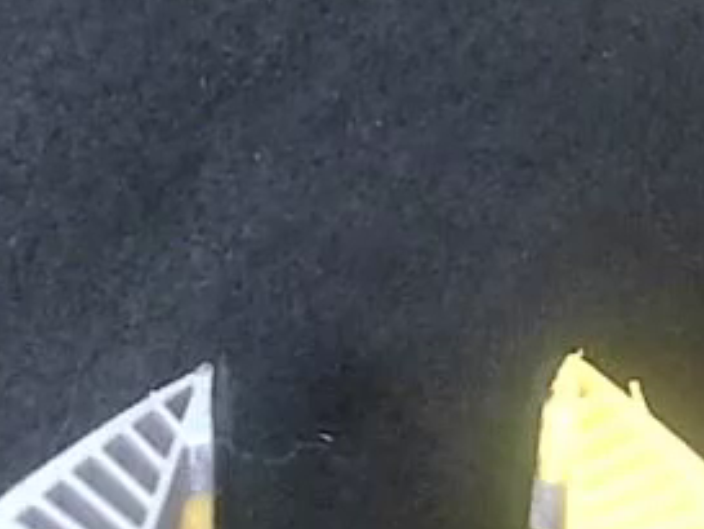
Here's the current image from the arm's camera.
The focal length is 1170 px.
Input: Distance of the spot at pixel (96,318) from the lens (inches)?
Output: About 5.7 inches.
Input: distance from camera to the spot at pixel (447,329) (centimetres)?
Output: 15.1 centimetres from the camera.
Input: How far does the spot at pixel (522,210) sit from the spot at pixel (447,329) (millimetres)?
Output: That's roughly 18 millimetres.
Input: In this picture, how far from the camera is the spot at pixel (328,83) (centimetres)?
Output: Estimated at 15.0 centimetres.
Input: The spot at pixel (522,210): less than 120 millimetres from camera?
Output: no
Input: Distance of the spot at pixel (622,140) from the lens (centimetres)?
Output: It's about 15.5 centimetres away.
